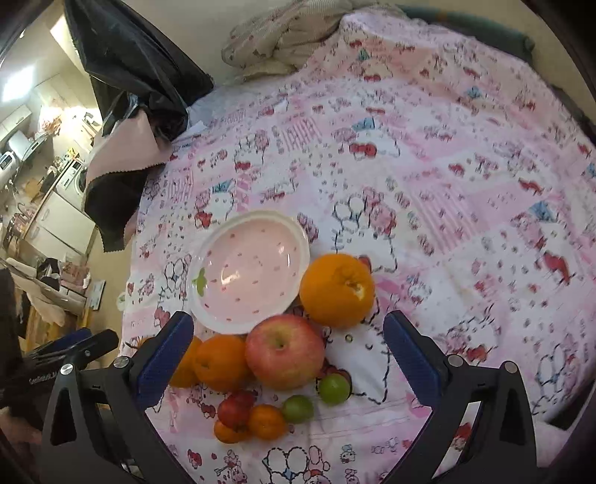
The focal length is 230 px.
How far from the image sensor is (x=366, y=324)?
238 millimetres

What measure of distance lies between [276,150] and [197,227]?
9.32 inches

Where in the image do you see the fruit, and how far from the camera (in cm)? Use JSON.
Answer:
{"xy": [285, 352], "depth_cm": 19.9}

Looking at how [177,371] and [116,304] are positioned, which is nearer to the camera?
[177,371]

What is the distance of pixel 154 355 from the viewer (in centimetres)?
7.2

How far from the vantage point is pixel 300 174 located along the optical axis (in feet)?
1.317

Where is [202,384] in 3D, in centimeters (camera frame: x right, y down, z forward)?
(-11.7, 18.6, 25.6)

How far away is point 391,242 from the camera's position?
27.3 centimetres

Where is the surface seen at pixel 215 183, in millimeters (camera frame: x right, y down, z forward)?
(-166, -146, 493)

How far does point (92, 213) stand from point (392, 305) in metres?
0.676

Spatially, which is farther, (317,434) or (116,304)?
(116,304)

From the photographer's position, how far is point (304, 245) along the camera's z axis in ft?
0.990

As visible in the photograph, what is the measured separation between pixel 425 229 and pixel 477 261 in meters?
0.081

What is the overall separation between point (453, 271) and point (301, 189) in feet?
0.872

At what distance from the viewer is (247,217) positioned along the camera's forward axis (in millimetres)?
372

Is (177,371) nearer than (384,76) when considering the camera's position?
Yes

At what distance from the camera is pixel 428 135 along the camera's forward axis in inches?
12.77

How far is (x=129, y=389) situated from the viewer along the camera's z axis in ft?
0.172
